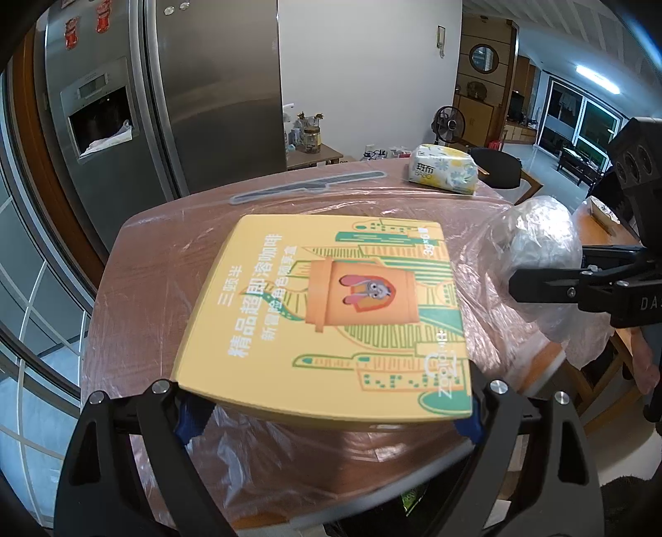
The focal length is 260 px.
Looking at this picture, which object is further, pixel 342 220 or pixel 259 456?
pixel 259 456

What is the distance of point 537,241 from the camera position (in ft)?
0.333

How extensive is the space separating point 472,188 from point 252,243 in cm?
42.4

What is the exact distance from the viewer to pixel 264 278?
0.080 meters

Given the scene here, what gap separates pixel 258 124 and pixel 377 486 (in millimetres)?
1040

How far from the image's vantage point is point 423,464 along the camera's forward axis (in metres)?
0.136

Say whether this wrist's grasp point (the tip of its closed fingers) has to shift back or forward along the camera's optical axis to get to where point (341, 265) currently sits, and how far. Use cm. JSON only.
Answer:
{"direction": "back", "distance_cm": 4.8}

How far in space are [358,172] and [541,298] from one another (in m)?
0.387

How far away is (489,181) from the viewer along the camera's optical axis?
1.087m

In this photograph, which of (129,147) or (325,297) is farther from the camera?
(129,147)

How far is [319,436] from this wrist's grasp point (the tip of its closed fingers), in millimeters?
89

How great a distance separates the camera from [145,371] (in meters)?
0.178

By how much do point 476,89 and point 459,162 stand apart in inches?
162.61

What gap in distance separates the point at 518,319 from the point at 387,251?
23.8 cm

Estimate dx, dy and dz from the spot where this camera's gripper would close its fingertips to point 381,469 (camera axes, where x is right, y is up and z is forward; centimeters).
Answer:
(3.8, -10.8, 0.6)

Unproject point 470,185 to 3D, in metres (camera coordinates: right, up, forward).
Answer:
(0.246, 0.147, 0.374)

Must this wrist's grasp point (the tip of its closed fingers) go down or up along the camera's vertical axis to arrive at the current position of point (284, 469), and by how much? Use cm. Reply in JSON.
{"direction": "down", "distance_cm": 10.5}

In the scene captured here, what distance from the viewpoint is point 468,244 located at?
0.300 metres

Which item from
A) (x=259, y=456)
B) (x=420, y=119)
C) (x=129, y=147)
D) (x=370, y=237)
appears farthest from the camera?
(x=420, y=119)

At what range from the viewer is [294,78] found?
1.323m

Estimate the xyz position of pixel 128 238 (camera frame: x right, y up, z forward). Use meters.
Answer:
(-0.318, 0.051, 0.310)

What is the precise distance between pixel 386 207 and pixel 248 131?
0.751 m

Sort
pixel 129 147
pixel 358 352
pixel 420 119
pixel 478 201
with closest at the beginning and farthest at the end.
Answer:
pixel 358 352
pixel 478 201
pixel 129 147
pixel 420 119

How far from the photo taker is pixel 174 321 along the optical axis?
218 mm

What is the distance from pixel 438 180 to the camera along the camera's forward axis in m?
0.386

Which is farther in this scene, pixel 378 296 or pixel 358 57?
pixel 358 57

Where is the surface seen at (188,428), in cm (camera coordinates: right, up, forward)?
(-4.5, -5.2, 6.1)
